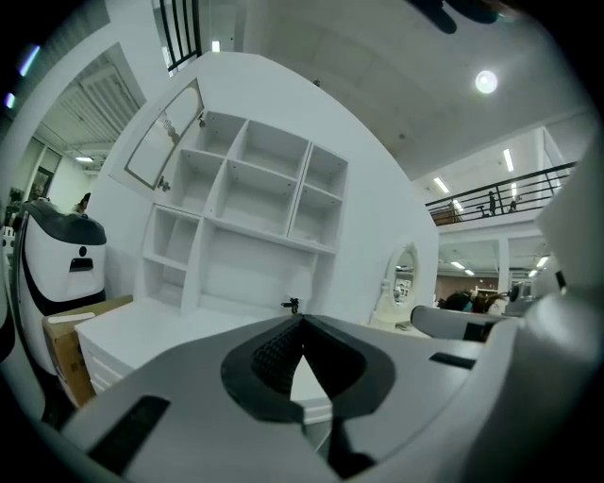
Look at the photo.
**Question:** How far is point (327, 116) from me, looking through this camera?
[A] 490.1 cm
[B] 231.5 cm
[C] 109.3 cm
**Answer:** C

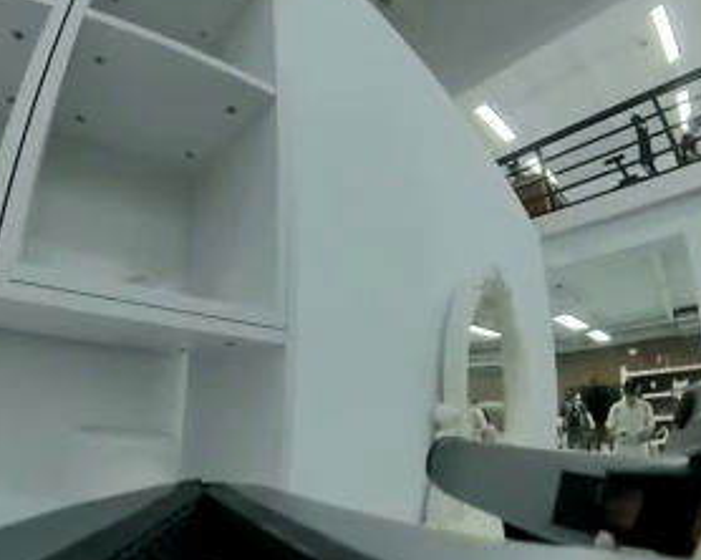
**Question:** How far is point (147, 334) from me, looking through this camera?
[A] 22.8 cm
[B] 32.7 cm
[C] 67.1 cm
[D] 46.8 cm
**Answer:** B

